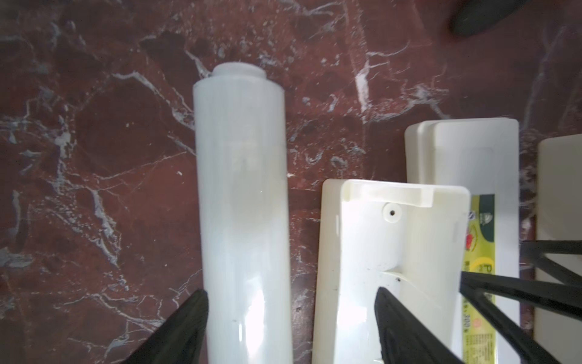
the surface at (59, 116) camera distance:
17.7 cm
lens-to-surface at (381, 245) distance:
20.3 cm
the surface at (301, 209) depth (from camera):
19.7 cm
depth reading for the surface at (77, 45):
17.5 cm
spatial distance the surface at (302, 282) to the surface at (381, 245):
8.5 cm
